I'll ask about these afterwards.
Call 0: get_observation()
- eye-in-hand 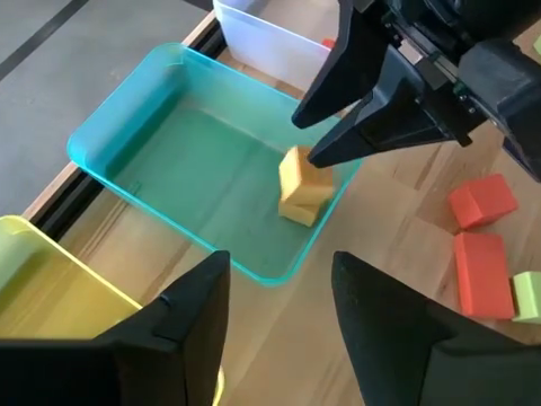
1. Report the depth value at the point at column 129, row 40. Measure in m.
Approximately 1.53 metres.
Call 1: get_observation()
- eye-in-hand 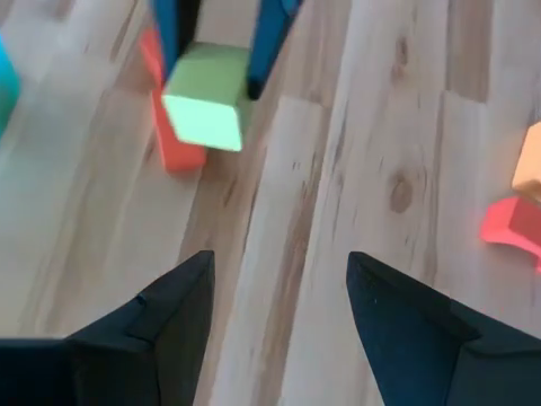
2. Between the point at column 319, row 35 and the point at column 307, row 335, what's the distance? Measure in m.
About 0.24 metres, straight-line.
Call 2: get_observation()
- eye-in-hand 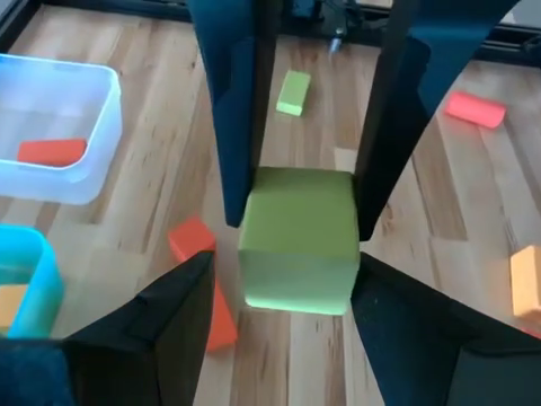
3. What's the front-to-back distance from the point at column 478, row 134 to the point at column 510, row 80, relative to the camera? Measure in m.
The point at column 510, row 80 is farther by 0.07 metres.
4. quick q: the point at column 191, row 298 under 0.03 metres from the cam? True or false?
False.
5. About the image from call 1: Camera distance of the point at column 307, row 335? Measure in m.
It's about 0.24 metres away.
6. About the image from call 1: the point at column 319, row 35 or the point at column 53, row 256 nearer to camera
The point at column 53, row 256, by the look of it.
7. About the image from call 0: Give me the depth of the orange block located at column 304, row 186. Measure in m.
It's 0.25 metres away.
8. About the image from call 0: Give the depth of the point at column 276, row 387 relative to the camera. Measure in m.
I'd estimate 0.25 metres.
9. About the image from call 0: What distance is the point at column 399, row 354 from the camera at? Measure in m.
The depth is 0.07 metres.
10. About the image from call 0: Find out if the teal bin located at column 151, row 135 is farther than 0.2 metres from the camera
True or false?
True.
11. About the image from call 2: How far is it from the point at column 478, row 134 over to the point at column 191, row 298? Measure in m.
Estimated: 0.48 metres.
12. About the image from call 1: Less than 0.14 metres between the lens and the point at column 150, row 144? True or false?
False.
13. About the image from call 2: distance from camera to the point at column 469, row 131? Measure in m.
The point at column 469, row 131 sits about 0.46 metres away.
